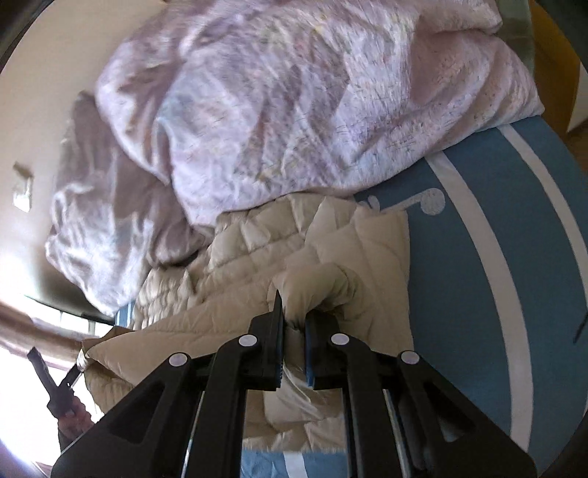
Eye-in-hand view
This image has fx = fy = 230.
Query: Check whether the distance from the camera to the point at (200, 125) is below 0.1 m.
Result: no
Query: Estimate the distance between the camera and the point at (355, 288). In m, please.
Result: 0.119
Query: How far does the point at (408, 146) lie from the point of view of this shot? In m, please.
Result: 0.188
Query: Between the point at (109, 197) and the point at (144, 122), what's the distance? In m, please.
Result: 0.158
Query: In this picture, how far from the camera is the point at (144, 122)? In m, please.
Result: 0.192
